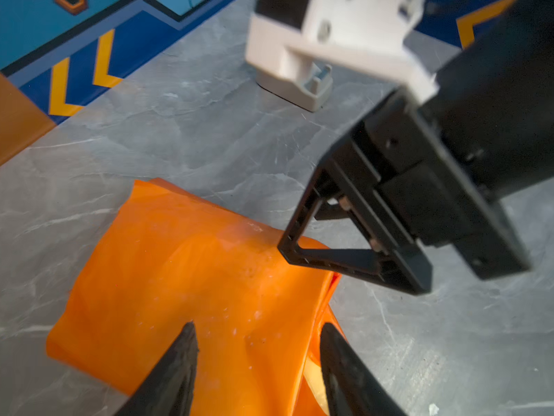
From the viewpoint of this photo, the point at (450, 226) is 8.2cm away.
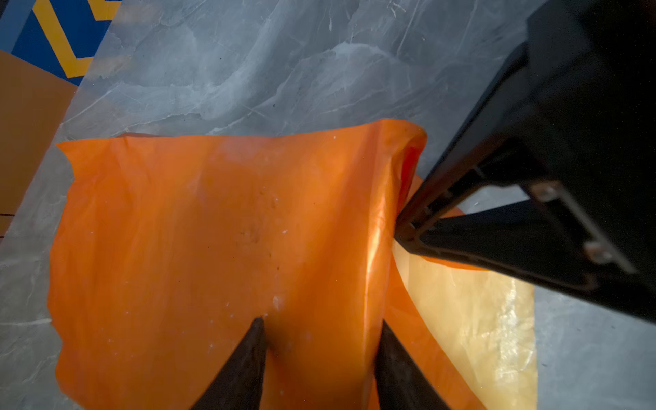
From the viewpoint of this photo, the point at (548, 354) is 12.1cm away.
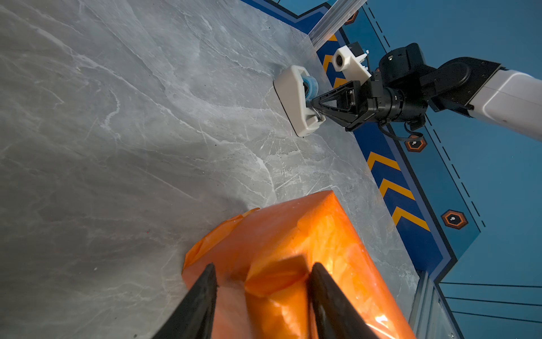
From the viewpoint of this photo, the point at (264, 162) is 28.4cm away.
